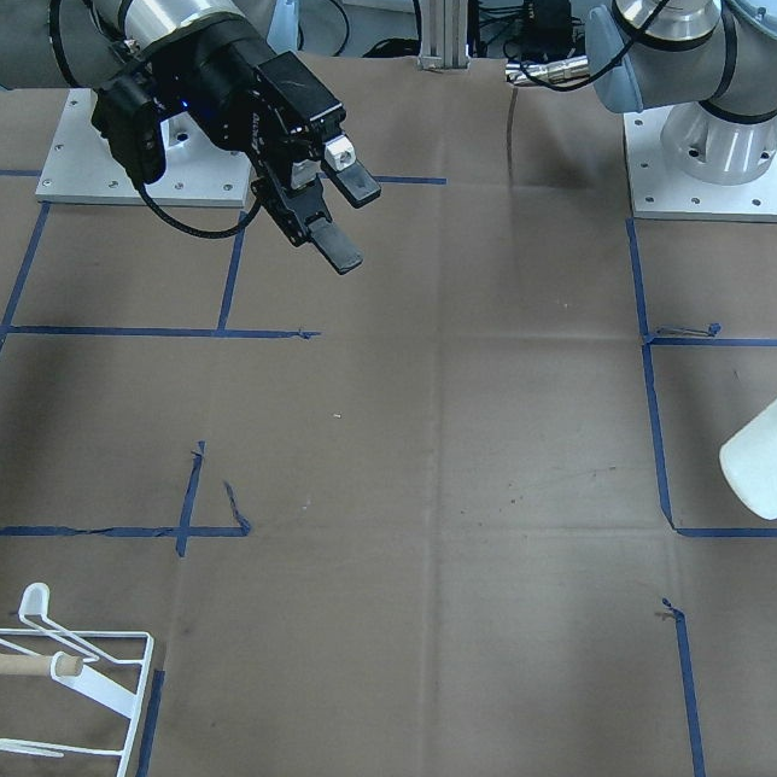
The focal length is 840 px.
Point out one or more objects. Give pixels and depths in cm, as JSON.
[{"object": "white wire cup rack", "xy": [83, 728], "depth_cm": 74.5}]
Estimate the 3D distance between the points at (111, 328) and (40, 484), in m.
0.19
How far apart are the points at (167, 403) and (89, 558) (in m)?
0.18
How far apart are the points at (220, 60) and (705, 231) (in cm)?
68.5
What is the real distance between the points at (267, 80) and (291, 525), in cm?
46.4
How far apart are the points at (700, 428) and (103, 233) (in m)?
0.75
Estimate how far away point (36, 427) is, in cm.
89.4
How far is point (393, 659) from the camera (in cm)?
79.3
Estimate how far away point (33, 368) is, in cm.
92.6
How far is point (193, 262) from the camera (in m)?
1.01
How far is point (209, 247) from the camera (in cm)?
102.6
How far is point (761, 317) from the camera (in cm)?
100.3
